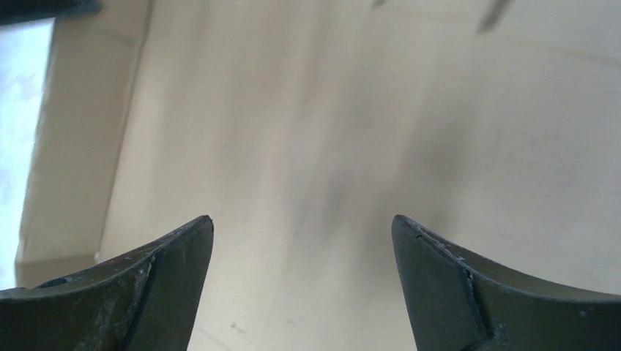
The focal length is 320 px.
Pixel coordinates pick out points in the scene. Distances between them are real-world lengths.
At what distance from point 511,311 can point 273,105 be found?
0.195m

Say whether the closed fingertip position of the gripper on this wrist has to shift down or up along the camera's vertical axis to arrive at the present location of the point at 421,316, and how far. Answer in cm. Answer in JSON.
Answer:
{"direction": "down", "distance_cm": 2.8}

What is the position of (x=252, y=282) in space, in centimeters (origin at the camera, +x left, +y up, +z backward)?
(4.4, -7.9, -23.7)

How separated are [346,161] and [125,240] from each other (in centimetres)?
21.7

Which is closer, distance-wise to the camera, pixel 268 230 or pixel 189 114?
pixel 268 230

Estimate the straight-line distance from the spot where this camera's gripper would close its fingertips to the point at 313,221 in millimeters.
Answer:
71

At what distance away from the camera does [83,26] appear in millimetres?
224

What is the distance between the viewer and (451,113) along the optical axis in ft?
0.575

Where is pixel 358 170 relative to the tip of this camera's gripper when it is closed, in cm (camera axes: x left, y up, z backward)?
(-3.4, 2.5, -5.1)

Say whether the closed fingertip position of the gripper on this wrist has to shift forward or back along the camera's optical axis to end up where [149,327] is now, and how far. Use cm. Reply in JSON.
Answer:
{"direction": "back", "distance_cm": 6.3}

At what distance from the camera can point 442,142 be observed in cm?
17.7

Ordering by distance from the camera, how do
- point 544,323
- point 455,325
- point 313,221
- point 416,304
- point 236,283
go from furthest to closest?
point 236,283 > point 313,221 > point 416,304 > point 455,325 > point 544,323

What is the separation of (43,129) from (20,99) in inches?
5.43

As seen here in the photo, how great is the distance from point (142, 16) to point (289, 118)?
0.163 meters

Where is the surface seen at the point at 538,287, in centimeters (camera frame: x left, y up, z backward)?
(-5.1, -2.5, -7.0)

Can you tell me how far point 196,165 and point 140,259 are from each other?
0.177m

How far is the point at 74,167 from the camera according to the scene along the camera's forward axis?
0.253 meters

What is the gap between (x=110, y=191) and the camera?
28.3 cm

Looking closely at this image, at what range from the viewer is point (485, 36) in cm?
16.9

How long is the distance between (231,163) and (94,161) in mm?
119

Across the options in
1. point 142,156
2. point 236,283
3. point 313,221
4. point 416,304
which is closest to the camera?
point 416,304

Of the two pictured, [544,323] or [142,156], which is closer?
[544,323]

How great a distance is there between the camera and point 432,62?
0.178 meters

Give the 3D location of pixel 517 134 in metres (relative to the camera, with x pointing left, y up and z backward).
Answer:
(-0.109, 0.023, -0.165)

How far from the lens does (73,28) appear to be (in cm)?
21.9

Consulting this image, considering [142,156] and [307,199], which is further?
[142,156]

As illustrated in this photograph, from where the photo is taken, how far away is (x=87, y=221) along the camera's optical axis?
0.276 meters
